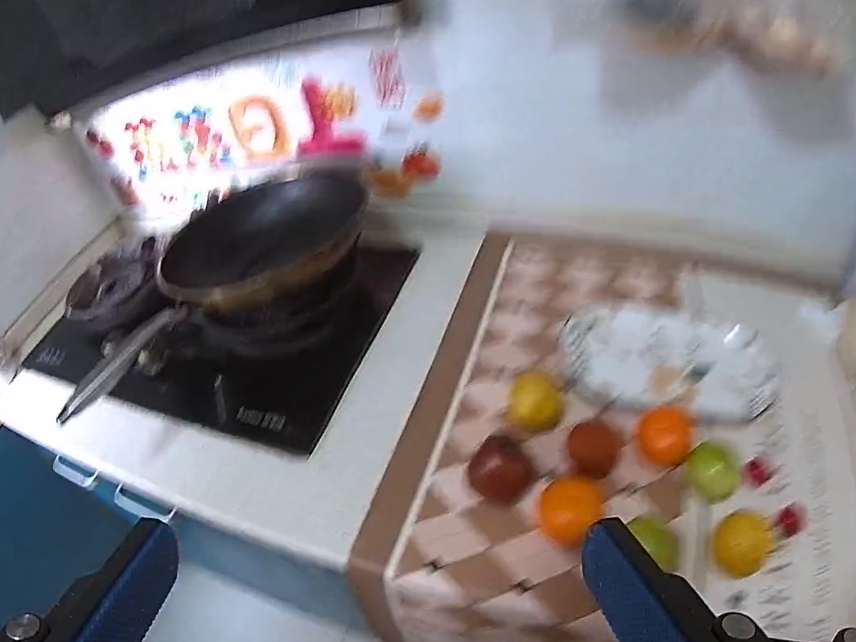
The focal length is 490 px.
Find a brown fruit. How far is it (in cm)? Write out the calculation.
Pixel: (501, 471)
Opposite edges: (477, 493), (521, 449)
Size in the image = √((521 − 477)² + (493 − 449)²) = 62 px
True size ≈ 5.6 cm
Distance from the camera = focal length × true size ÷ size in the image = 490 × 5.6 ÷ 62 = 44.3 cm
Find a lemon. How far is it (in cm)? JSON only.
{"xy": [742, 536], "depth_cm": 32.1}
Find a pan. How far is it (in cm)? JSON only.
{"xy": [273, 238], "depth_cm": 72.2}
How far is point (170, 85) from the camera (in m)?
0.73
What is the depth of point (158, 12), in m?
0.44
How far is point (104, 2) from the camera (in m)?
0.44
